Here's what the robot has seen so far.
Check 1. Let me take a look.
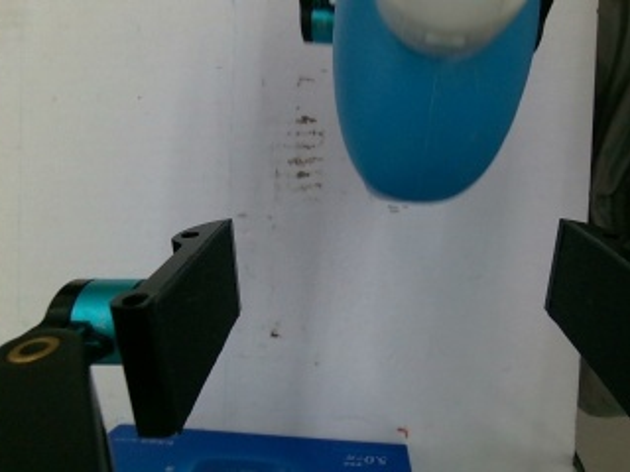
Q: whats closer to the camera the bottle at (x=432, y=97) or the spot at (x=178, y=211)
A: the bottle at (x=432, y=97)
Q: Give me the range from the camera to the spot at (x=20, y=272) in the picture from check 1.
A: 15.1 inches
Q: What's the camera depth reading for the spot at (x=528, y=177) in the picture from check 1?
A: 13.4 inches
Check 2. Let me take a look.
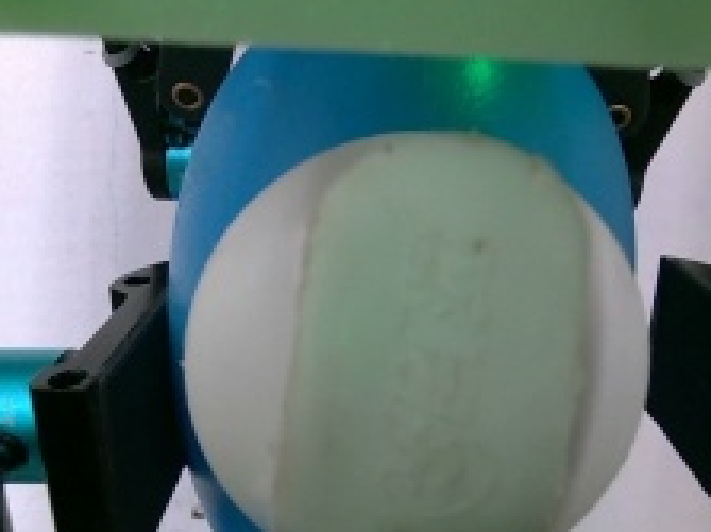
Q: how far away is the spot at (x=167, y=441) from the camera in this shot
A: 3.4 inches
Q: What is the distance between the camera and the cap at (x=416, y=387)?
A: 2.4 inches
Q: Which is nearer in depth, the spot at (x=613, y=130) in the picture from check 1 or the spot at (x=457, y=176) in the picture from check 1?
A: the spot at (x=457, y=176) in the picture from check 1
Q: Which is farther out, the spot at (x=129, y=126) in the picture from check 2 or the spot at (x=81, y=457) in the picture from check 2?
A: the spot at (x=129, y=126) in the picture from check 2
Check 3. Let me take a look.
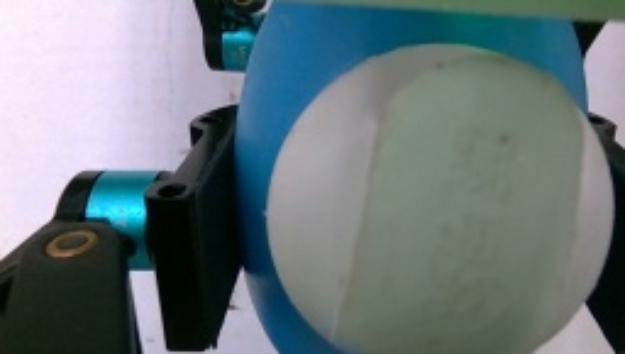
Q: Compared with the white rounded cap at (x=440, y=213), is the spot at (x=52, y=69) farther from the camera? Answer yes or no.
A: yes
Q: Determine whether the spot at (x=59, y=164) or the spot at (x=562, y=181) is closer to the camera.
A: the spot at (x=562, y=181)
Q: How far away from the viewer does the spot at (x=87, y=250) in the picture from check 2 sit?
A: 13.1 inches
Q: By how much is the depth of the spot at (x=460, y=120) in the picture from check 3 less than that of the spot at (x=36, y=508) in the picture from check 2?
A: 10.8 inches
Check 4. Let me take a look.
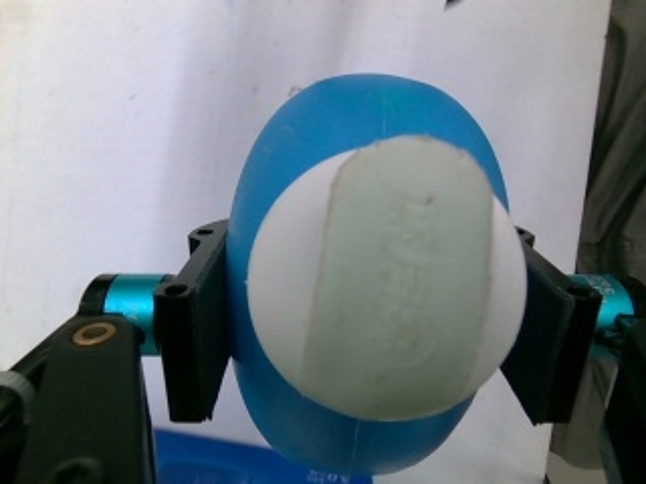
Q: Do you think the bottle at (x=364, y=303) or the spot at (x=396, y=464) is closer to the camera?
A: the bottle at (x=364, y=303)
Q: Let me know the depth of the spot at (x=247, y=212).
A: 3.4 inches
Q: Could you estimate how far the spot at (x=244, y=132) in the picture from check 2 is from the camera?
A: 3.7 inches
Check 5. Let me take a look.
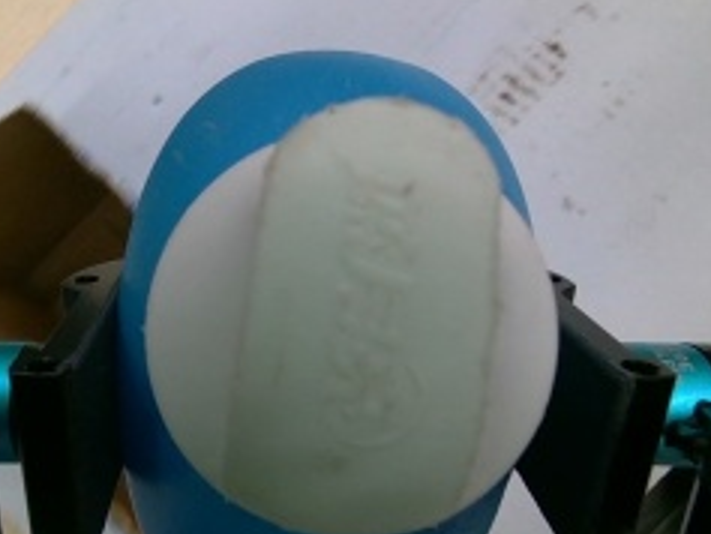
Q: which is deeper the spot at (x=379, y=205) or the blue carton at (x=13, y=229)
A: the blue carton at (x=13, y=229)
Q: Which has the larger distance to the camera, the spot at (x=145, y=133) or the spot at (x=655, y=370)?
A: the spot at (x=145, y=133)
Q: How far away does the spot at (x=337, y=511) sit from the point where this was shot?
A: 2.6 inches
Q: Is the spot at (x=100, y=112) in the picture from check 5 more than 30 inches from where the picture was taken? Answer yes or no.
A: no
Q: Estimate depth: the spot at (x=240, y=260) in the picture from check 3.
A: 3.9 inches
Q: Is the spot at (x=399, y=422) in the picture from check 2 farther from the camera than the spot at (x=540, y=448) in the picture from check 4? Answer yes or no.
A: no
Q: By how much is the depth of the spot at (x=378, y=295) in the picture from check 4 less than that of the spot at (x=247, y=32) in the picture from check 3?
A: 3.6 inches
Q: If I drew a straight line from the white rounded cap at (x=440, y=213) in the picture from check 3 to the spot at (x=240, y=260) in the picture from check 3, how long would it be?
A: 1.9 inches
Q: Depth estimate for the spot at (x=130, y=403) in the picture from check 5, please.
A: 3.4 inches
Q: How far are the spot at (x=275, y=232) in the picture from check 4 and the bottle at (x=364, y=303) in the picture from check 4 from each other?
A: 0.7 inches
